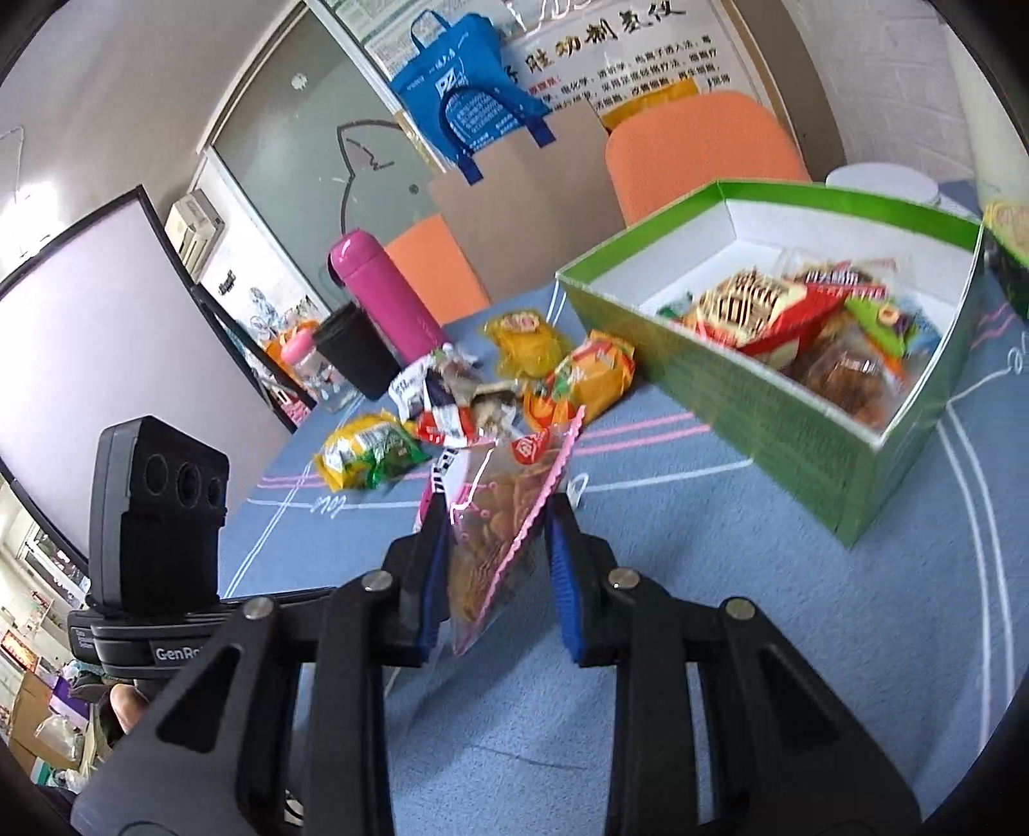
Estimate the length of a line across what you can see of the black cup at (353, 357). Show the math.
Real size ≈ 7.0 cm
Edges: (339, 371), (378, 333)
Apparent size = √((378 − 339)² + (371 − 333)²) = 54 px
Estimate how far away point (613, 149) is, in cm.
55.6
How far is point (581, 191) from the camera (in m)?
0.689
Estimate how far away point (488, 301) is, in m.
0.929
